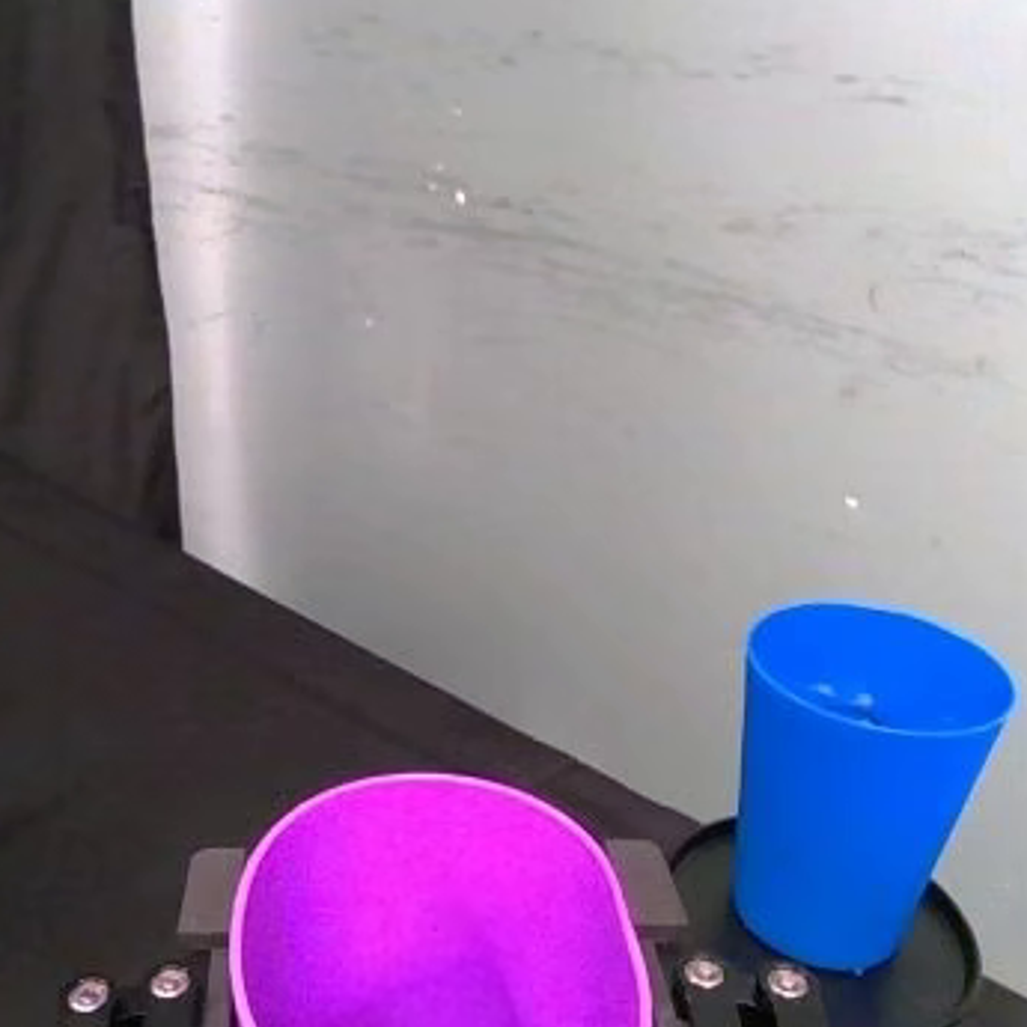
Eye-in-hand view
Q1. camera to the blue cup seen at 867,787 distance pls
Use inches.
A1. Approximately 10.8 in.

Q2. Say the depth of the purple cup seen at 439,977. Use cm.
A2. It's 16.7 cm away.

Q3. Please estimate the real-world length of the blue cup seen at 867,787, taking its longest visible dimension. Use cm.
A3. Looks like 9.5 cm.

